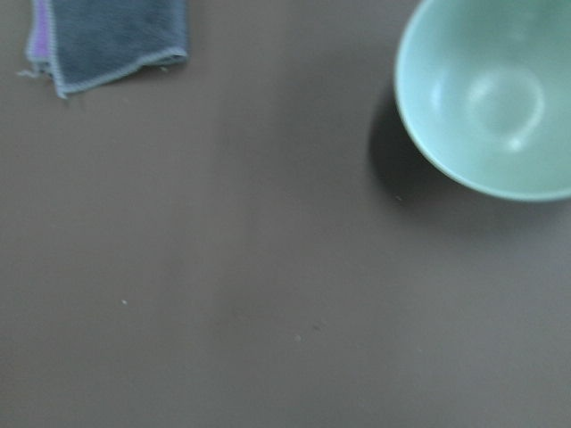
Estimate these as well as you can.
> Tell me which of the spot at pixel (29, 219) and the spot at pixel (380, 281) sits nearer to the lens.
the spot at pixel (380, 281)
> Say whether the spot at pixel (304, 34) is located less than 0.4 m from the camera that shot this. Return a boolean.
true
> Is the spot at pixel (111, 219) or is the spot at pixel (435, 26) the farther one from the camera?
the spot at pixel (111, 219)
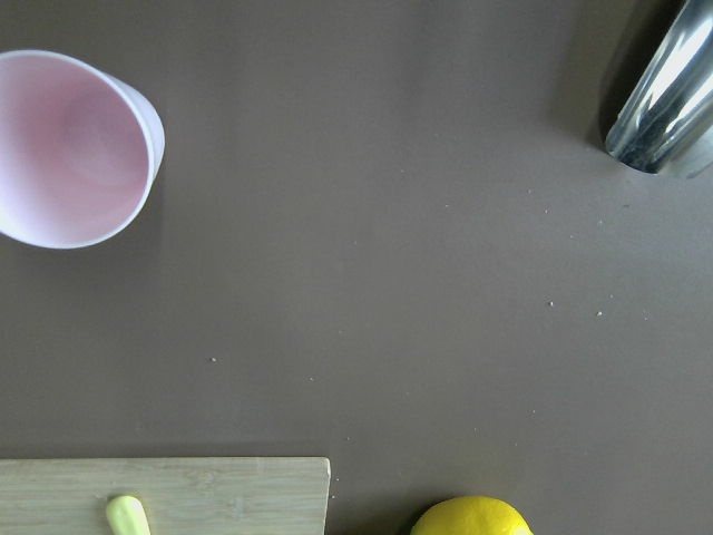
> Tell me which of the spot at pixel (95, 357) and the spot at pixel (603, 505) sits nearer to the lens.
the spot at pixel (95, 357)
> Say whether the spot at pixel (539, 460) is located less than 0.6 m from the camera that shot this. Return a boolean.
true
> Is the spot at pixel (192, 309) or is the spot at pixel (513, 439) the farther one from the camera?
the spot at pixel (513, 439)
